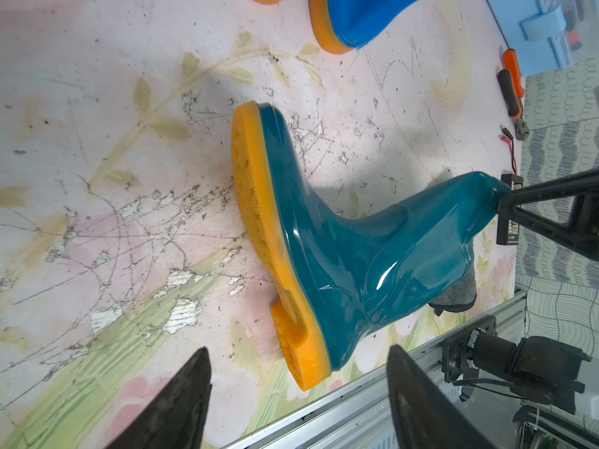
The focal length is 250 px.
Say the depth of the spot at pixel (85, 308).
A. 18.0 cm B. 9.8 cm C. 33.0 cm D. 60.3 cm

A. 18.0 cm

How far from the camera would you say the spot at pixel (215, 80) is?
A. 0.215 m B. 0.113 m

A. 0.215 m

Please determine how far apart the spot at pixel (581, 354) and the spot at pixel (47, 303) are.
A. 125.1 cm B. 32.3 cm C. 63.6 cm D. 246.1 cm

C. 63.6 cm

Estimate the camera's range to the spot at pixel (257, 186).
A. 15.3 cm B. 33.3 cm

A. 15.3 cm

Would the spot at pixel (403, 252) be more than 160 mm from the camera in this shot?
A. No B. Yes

B. Yes

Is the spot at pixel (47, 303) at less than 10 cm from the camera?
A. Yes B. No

B. No

